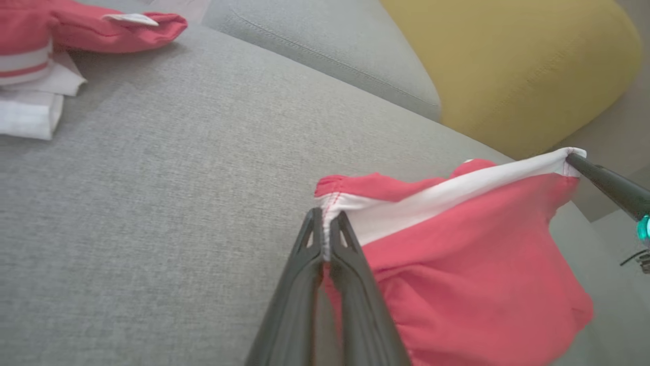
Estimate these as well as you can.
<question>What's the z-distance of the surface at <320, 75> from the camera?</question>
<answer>It's 316 mm away.</answer>
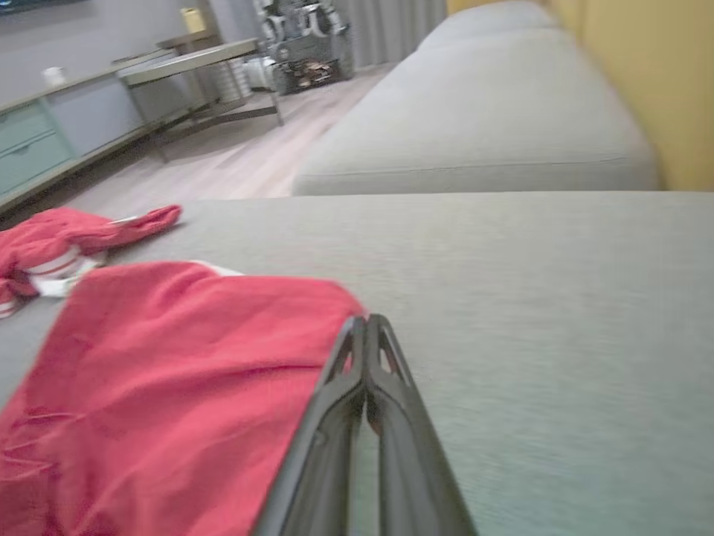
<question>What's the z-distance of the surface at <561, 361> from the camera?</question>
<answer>It's 187 mm away.</answer>
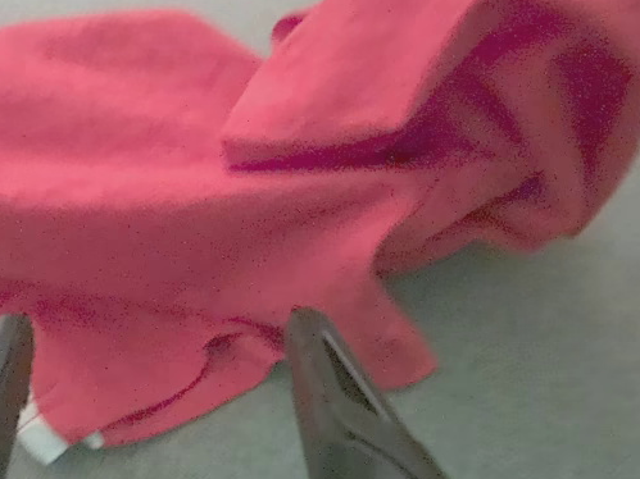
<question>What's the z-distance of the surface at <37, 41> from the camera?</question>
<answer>It's 187 mm away.</answer>
